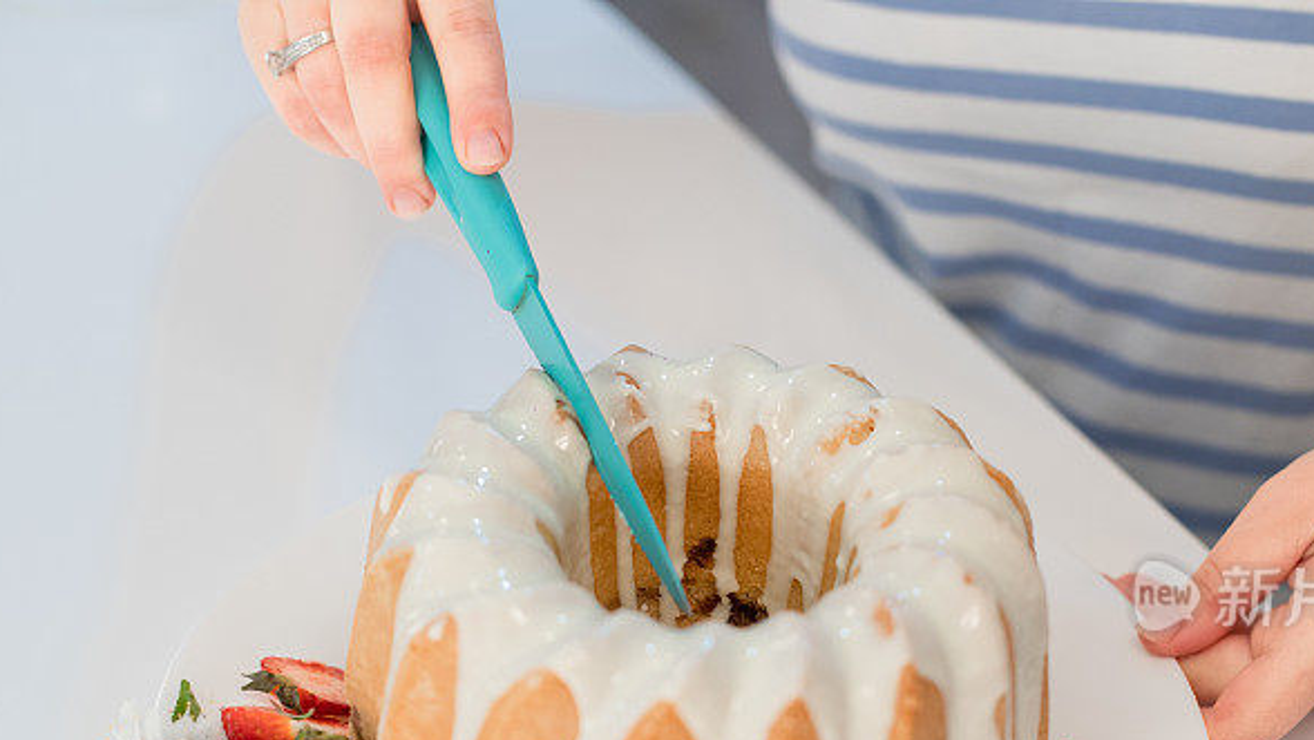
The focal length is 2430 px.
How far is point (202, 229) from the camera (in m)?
1.026
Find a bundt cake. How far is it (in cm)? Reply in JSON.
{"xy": [725, 691], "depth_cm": 66.1}
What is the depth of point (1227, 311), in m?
0.982
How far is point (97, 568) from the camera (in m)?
0.844
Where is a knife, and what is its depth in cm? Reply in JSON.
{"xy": [528, 302], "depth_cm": 72.8}
